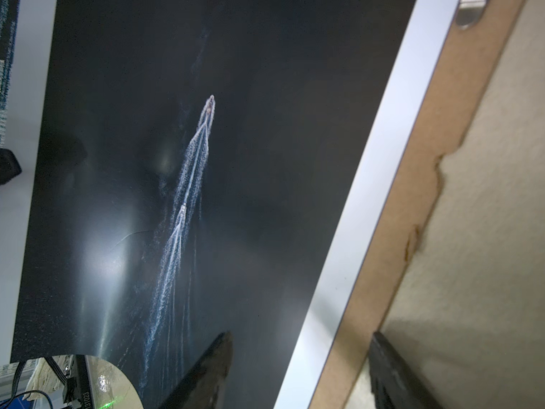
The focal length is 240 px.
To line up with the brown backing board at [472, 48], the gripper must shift right.
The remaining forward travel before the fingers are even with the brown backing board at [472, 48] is 0.036 m.
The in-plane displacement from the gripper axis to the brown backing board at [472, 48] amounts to 0.061 m to the right and 0.097 m up.
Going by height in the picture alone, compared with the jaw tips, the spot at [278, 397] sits lower.
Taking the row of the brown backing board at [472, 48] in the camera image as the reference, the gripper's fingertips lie below it.
